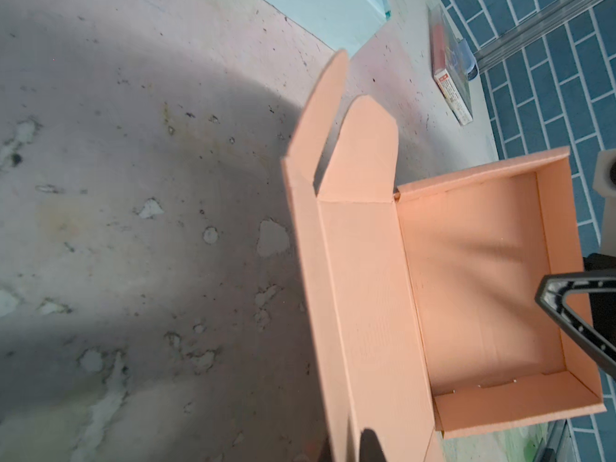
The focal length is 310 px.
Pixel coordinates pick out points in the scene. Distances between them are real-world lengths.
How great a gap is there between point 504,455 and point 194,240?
1.234 ft

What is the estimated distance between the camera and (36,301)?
9.8 centimetres

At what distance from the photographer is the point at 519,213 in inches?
8.43

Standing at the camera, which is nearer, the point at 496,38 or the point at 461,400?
the point at 461,400

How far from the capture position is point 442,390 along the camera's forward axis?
8.61 inches

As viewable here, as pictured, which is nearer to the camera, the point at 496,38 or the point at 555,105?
the point at 555,105

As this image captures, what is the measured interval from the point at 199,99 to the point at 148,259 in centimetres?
7.5

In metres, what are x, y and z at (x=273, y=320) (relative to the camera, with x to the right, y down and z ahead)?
(-0.015, 0.040, 0.148)

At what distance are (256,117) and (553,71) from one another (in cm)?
79.5

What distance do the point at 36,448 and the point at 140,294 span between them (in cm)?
4.6

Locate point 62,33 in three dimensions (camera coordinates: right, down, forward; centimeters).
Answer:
(-8.2, -6.3, 12.7)

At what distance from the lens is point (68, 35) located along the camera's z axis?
128 mm

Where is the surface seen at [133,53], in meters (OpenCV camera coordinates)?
(-0.067, -0.065, 0.142)

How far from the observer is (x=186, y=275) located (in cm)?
12.8

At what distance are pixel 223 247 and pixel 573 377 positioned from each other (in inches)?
9.79

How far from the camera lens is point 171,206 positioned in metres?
0.133

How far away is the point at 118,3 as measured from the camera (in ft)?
0.475

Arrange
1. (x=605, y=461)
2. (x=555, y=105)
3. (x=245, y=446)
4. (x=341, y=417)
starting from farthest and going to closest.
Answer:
(x=555, y=105)
(x=605, y=461)
(x=245, y=446)
(x=341, y=417)

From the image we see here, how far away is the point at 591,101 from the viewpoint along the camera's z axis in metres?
0.596

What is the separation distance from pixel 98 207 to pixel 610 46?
890 mm

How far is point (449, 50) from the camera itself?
0.467 meters

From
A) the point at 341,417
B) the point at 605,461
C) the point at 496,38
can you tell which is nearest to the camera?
the point at 341,417
